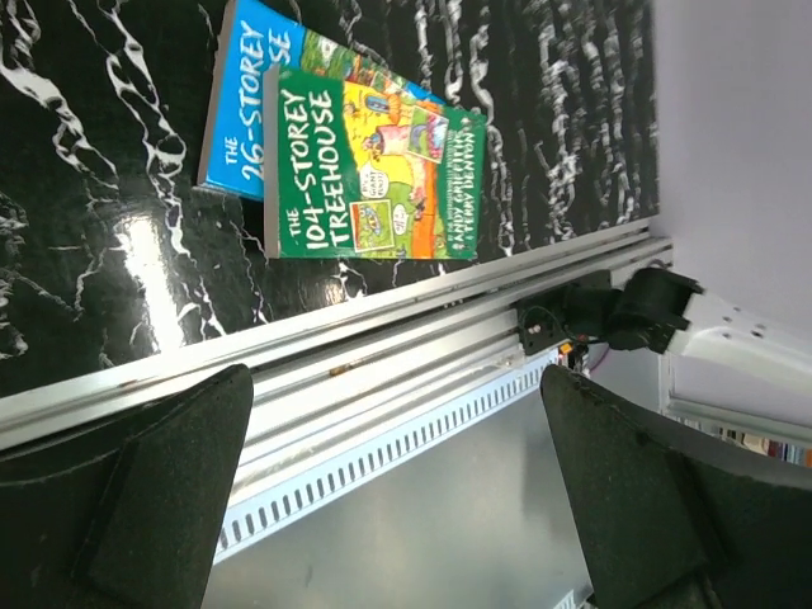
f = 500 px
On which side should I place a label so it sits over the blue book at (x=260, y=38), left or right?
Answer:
left
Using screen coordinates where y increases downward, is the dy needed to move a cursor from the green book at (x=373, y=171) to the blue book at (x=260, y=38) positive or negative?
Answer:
negative
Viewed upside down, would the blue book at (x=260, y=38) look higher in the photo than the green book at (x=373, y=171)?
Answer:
no
